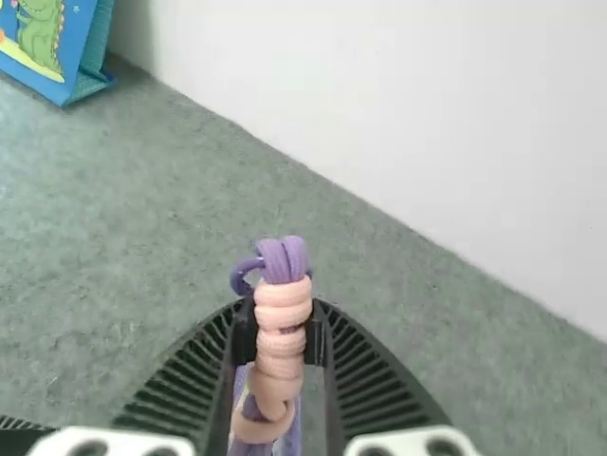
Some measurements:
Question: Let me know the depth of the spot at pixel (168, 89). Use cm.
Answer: 58.1 cm

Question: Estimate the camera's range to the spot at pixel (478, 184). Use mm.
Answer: 456 mm

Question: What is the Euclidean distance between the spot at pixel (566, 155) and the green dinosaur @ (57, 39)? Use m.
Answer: 0.554 m

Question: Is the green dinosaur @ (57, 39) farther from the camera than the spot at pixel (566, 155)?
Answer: yes

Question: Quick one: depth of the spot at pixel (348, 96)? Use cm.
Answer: 46.7 cm

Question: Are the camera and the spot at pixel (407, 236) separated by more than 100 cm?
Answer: no

